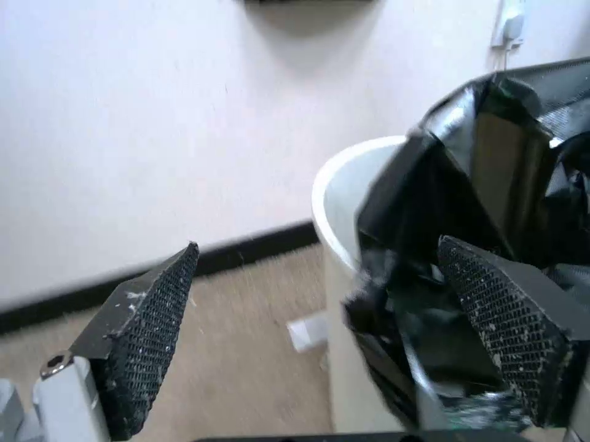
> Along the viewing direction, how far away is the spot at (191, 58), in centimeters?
The depth is 49.1 centimeters.
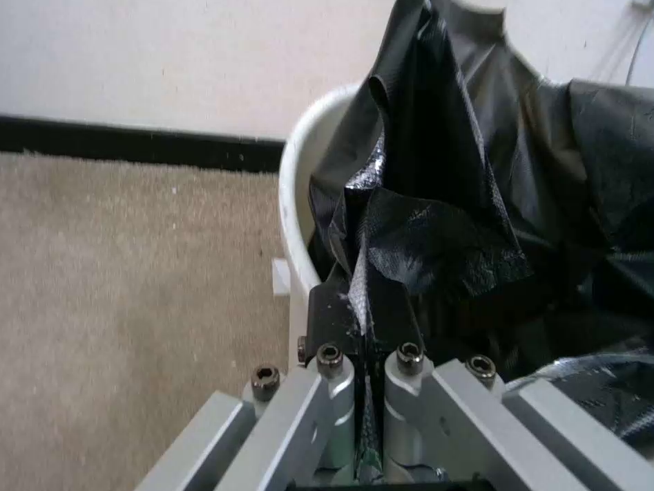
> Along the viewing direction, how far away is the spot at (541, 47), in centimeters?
The depth is 55.7 centimeters.
